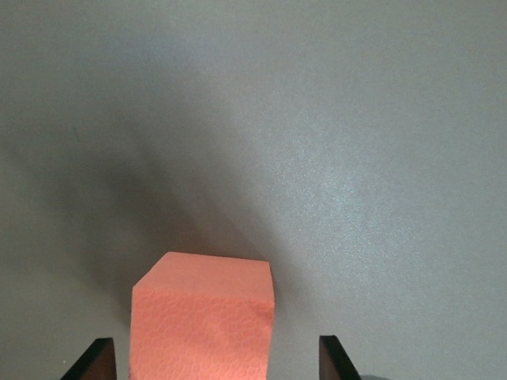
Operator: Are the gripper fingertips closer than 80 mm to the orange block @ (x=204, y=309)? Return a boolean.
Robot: true
